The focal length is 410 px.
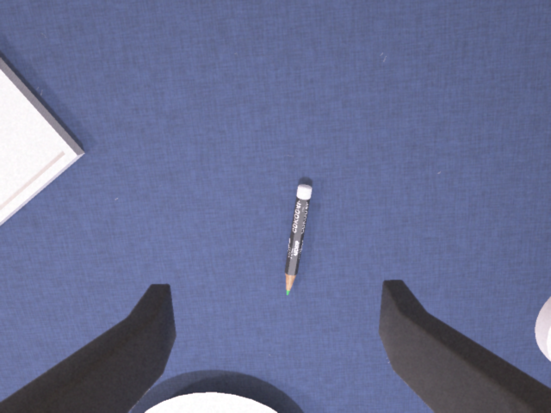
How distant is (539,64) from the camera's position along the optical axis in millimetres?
286

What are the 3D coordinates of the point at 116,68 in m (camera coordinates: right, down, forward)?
(-0.116, -0.101, 0.297)

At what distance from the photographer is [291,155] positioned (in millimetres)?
311

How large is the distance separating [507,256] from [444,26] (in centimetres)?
18.6

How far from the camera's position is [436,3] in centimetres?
27.7

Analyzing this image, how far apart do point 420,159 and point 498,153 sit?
0.188 ft

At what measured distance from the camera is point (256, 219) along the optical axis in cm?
32.7

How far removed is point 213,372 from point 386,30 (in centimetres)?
31.7

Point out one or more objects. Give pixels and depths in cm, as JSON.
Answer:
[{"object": "pencil", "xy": [297, 234], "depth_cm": 31.8}]

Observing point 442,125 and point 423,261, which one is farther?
point 423,261

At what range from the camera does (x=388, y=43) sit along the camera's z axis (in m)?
0.28

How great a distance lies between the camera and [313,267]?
0.34 metres

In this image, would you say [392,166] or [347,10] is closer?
[347,10]

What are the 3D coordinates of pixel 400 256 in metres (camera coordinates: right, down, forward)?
(0.102, 0.041, 0.331)

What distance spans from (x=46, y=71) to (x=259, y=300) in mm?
242

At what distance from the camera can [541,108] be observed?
0.966ft

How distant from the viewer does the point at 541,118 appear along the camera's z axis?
296mm

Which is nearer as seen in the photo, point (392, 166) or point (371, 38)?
point (371, 38)
